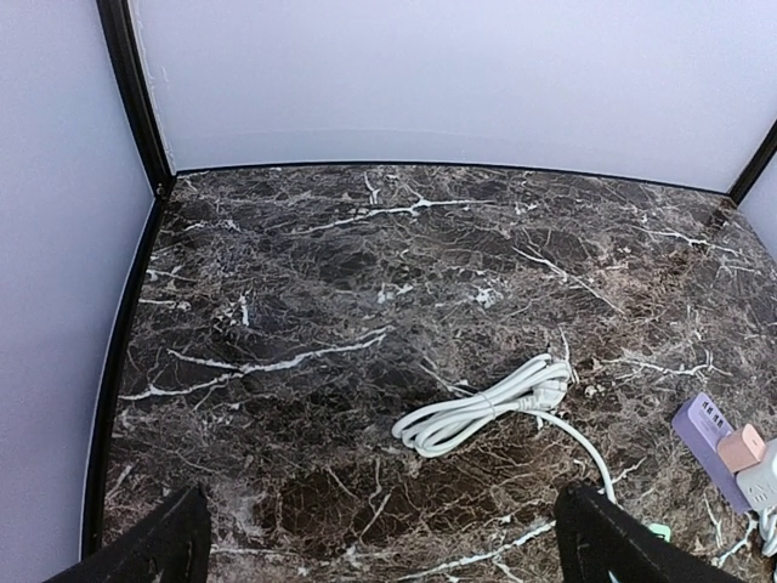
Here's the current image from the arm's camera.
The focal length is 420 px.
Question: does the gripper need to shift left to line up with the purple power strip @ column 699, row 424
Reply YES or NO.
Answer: NO

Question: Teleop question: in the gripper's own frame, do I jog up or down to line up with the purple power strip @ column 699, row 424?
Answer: down

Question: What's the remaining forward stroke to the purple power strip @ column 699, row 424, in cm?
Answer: 19.7 cm

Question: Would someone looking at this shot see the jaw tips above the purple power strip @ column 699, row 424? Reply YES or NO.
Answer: NO

